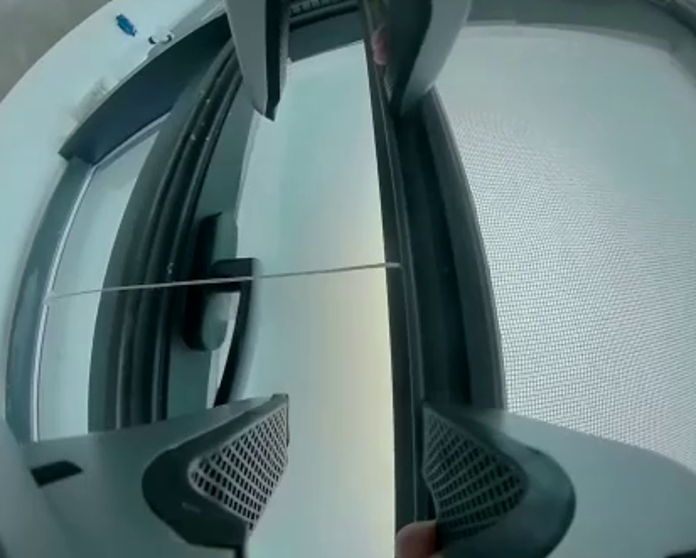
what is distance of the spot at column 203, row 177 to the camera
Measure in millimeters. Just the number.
213
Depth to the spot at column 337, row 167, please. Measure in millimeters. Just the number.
230
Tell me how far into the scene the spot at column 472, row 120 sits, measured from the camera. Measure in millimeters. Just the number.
208
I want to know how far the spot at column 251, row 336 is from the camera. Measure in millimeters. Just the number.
167
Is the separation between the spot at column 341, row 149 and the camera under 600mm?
Yes
